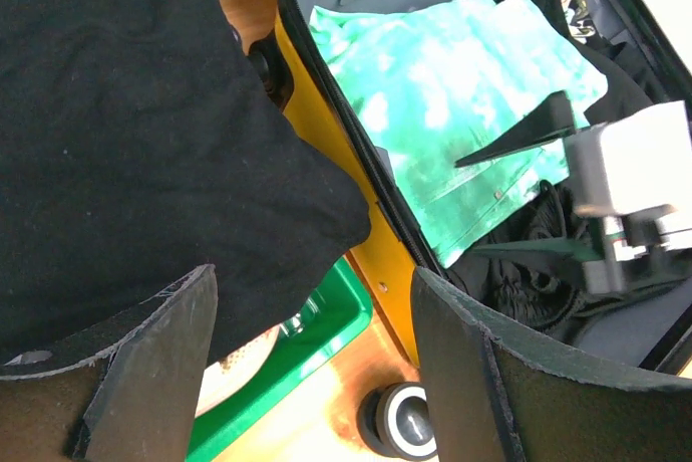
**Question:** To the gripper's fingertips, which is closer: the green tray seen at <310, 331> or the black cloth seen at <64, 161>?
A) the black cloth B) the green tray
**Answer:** A

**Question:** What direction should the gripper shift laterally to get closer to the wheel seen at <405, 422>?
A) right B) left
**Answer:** A

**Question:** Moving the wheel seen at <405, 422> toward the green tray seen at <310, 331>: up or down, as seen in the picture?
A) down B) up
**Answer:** B

